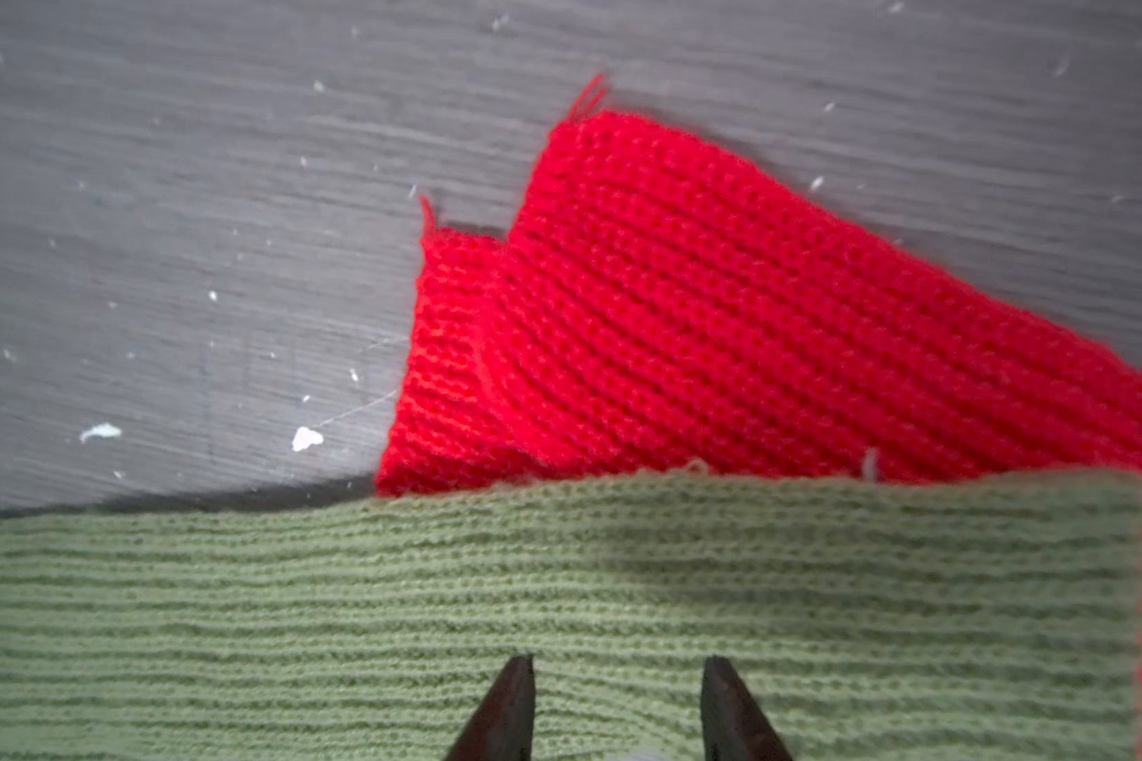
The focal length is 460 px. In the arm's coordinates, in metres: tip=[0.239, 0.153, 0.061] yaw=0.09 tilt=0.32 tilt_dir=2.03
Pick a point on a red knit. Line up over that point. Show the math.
Red knit: at (705, 322)
Going straight down, the gripper lands at: (652, 585)
Error right in the picture ≈ 0.013 m
Error up in the picture ≈ 0.067 m
Picture right, in the arm's axes = (cos(yaw), sin(yaw)) = (cos(0.09), sin(0.09)) = (0.996, 0.090)
Picture up, in the arm's axes = (-sin(yaw), cos(yaw)) = (-0.090, 0.996)
Move = error right · picture right + error up · picture up = 0.013 · (0.996, 0.090) + 0.067 · (-0.090, 0.996) = (0.007, 0.068) m
Goal = tip + move = (0.239, 0.153) + (0.007, 0.068) = (0.246, 0.221) m
Distance to move = √(0.007² + 0.068²) = 0.068 m
Lined up before the move (within 0.02 m)? 0.068 ≥ 0.02, so no
